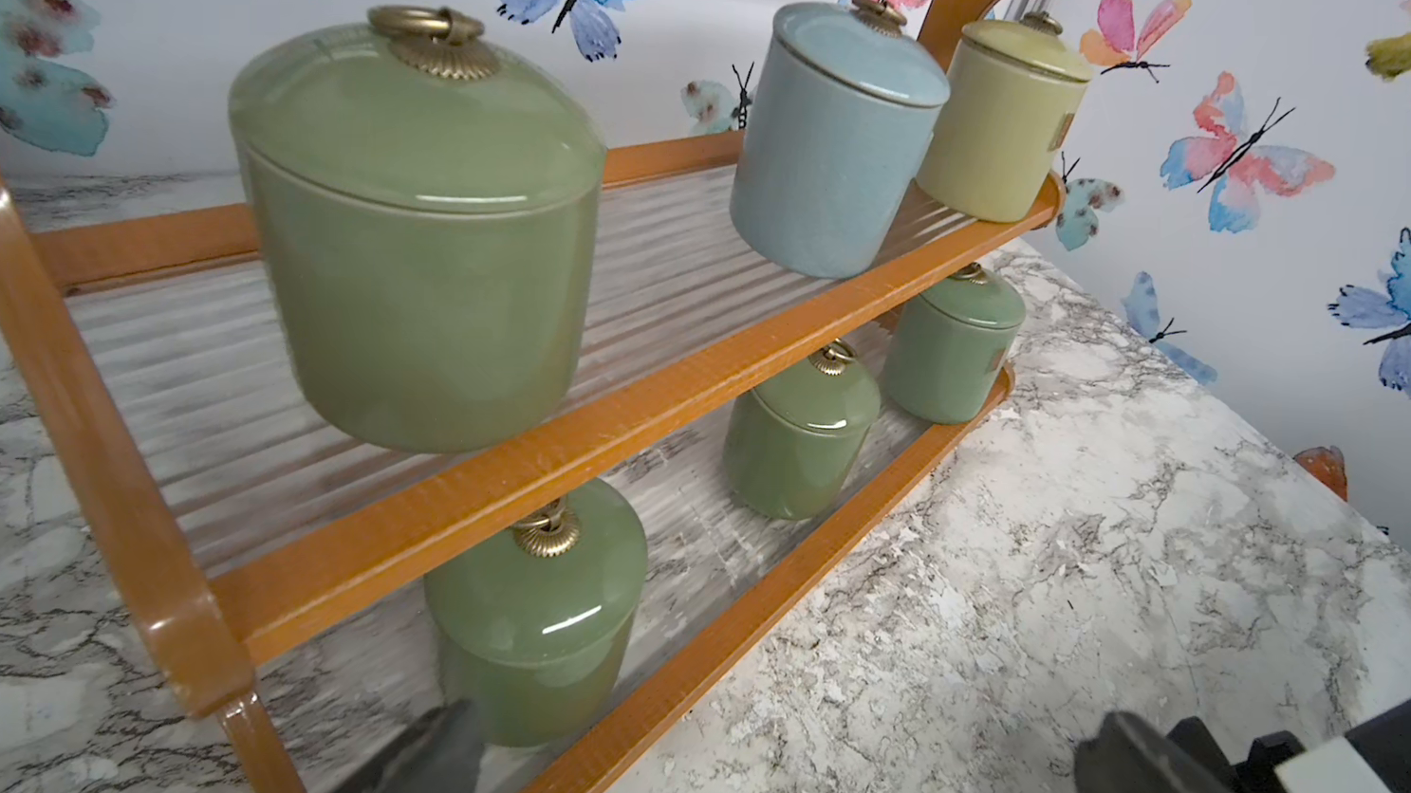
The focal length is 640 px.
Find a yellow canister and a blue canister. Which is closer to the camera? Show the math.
Yellow canister: at (1022, 79), depth ≈ 34.4 cm
Blue canister: at (851, 94), depth ≈ 24.2 cm
Compare the depths: 24.2 < 34.4
Answer: blue canister
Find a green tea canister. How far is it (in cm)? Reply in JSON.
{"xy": [958, 323], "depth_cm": 40.2}
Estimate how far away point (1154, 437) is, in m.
0.580
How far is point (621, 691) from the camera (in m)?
0.288
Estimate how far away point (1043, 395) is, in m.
0.572
